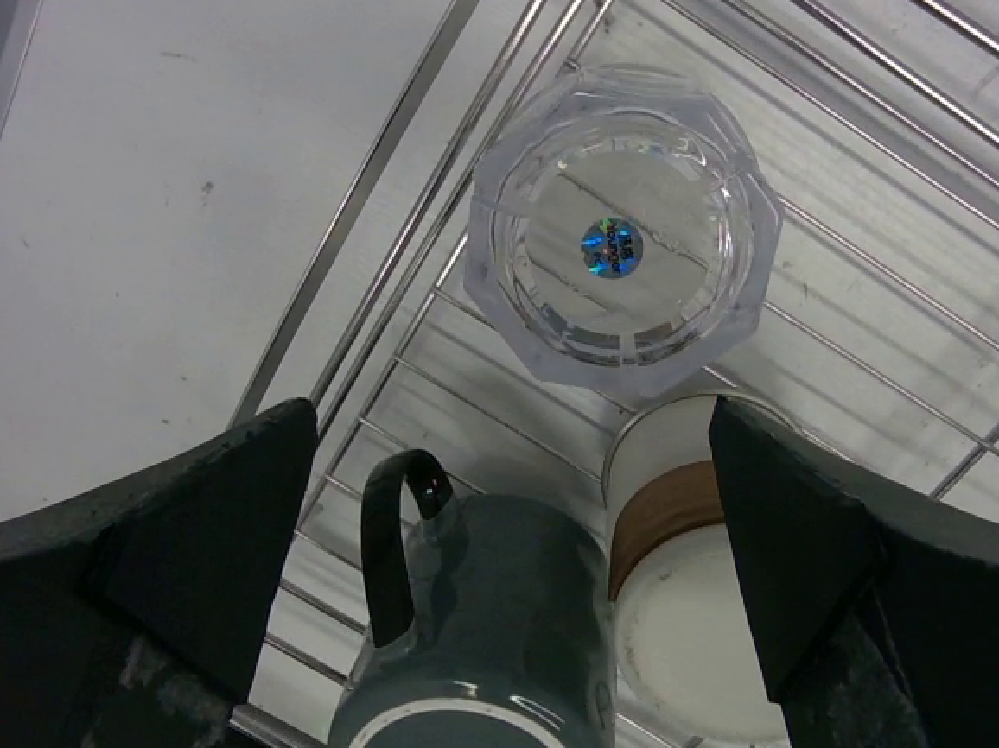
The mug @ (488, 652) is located 7.4 centimetres from the end effector's fingertips.
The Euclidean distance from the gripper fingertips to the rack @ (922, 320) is 18.6 centimetres.
